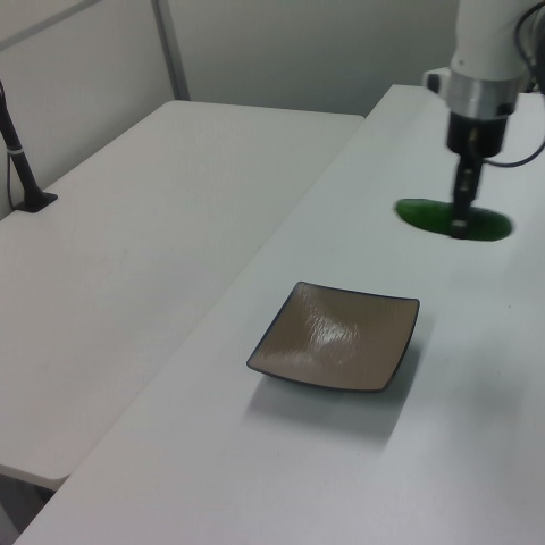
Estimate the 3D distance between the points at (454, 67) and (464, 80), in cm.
2.4
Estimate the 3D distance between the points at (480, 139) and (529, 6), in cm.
16.2
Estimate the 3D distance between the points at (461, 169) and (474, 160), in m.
0.020
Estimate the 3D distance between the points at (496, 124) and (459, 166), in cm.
7.7
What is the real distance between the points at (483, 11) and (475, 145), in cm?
16.2
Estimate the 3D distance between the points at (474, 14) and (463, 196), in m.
0.218
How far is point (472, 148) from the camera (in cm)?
86.5
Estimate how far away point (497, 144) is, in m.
0.871
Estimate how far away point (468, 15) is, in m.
0.783
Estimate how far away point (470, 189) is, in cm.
86.7
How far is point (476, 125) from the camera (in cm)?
87.8
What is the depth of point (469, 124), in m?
0.852
